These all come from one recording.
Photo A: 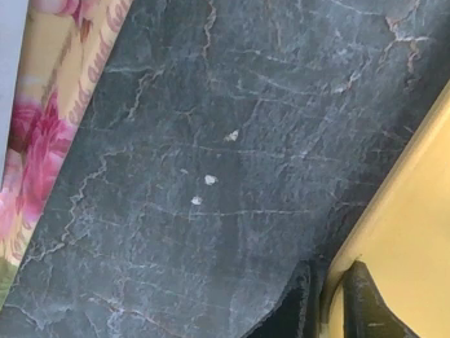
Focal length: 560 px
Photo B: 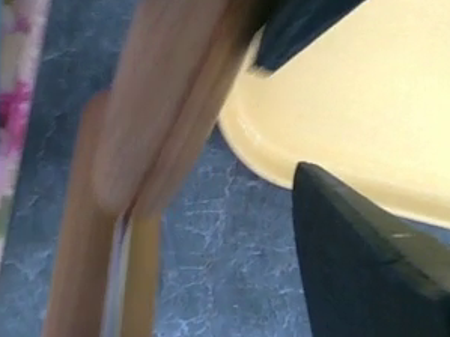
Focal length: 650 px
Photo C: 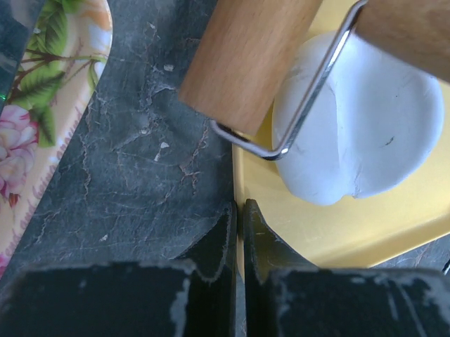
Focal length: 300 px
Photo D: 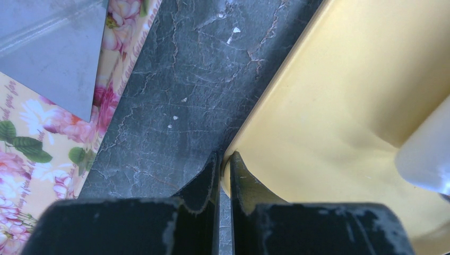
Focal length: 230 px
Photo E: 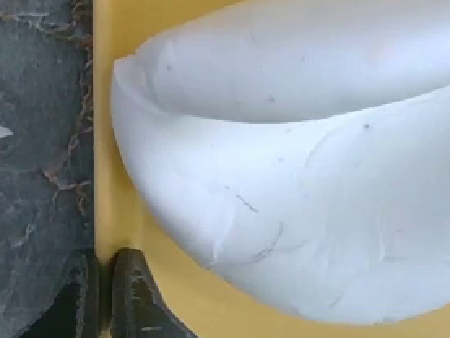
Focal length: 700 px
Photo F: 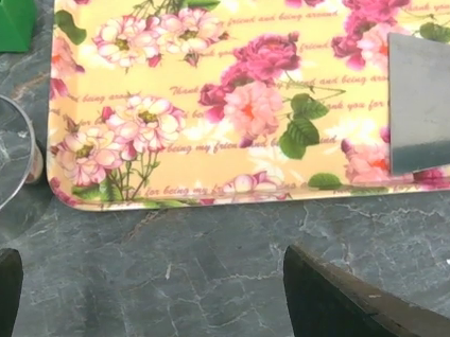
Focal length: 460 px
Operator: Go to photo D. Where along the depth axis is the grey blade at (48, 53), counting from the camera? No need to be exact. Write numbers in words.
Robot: Eleven centimetres.
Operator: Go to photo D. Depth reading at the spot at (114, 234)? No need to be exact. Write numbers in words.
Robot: Three centimetres.
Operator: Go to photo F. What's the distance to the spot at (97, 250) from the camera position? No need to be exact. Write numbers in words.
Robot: Twenty-two centimetres.
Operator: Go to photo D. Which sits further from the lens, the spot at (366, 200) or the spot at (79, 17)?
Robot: The spot at (366, 200).
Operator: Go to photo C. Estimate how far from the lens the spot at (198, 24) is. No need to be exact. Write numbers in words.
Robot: Twelve centimetres.
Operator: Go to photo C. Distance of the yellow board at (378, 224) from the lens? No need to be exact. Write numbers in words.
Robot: Twenty centimetres.
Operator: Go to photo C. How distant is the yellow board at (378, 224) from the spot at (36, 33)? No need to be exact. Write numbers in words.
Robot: Twenty-one centimetres.
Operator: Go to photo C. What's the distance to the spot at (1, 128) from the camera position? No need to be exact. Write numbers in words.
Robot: Ten centimetres.
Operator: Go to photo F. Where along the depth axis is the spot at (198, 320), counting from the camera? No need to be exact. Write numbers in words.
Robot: Twenty-one centimetres.
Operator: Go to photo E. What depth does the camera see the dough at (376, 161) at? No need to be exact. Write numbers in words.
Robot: Thirteen centimetres.
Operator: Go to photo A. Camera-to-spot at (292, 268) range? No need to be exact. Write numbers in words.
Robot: Fifteen centimetres.
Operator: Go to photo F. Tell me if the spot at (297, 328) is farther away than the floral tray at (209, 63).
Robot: Nope.
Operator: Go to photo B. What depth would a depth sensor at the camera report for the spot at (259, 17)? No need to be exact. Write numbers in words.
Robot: Eleven centimetres.
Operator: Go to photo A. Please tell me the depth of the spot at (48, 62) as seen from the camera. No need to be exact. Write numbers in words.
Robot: Thirteen centimetres.
